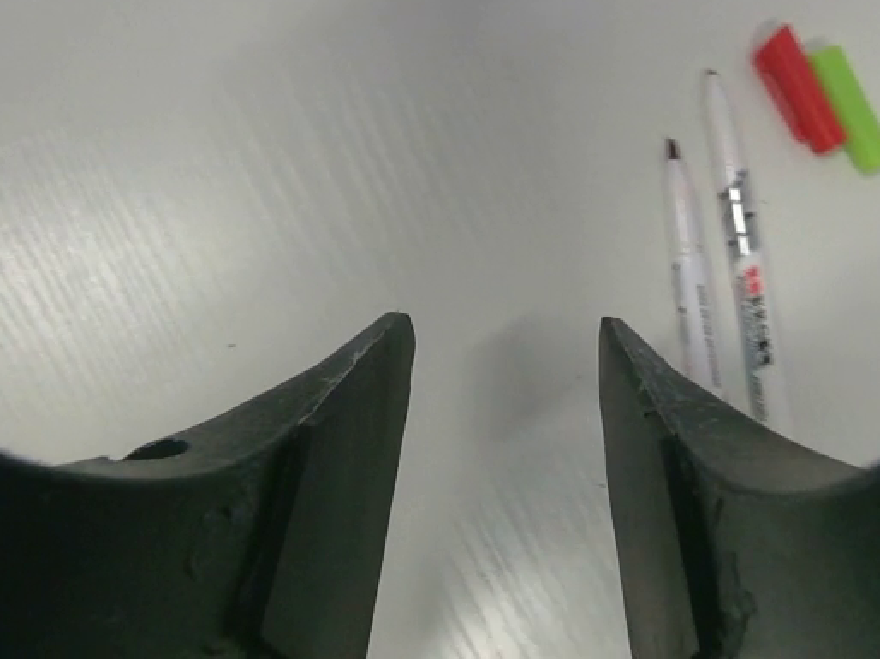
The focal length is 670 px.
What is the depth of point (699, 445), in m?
0.082
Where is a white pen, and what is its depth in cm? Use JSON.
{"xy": [767, 389], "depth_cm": 19.9}
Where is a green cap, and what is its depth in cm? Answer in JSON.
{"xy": [867, 144], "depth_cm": 20.9}
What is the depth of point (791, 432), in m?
0.199
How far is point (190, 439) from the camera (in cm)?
8.1
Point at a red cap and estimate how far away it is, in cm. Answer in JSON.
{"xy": [783, 67], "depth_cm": 20.7}
